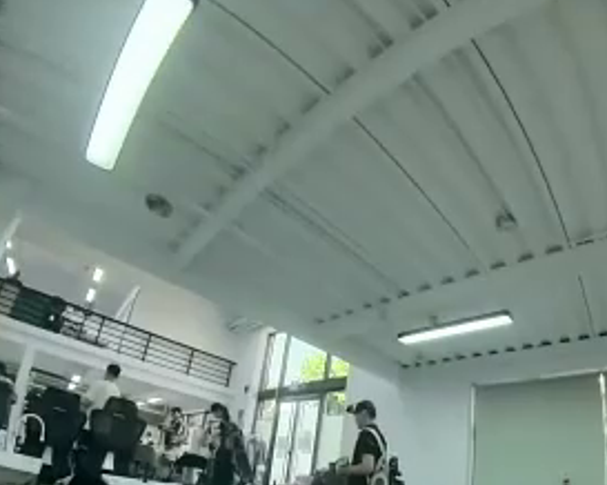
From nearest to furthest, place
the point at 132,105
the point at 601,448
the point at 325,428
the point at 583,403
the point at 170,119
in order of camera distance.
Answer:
the point at 132,105, the point at 170,119, the point at 601,448, the point at 583,403, the point at 325,428

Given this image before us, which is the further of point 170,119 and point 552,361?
point 552,361

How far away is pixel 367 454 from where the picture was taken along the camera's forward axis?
87.35 inches

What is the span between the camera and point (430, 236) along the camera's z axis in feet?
8.822

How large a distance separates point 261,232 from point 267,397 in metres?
4.163

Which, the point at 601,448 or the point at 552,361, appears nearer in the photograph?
the point at 601,448

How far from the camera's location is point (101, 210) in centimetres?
299.5

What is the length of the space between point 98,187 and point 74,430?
2111 millimetres

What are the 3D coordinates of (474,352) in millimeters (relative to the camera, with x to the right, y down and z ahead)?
(2448, 1427, 4245)

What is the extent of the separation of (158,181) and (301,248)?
4.269 feet

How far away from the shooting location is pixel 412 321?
3.807 m

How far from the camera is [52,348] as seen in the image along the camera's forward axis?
526.2cm

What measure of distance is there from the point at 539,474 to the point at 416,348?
2410 mm

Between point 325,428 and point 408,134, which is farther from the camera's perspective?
point 325,428

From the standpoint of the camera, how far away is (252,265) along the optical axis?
11.305 feet

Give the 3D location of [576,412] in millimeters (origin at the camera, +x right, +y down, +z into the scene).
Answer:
(3438, 1817, 3031)

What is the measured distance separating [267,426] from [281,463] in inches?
31.60

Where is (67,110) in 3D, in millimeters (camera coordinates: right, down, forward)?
(-1560, -1002, 2158)

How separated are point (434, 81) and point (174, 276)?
2.753 metres

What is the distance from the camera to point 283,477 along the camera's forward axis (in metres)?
5.046

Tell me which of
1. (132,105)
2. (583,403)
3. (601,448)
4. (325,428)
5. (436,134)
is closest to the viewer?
(132,105)

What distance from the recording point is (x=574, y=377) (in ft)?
10.820

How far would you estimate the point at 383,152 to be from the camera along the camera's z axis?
2186 mm
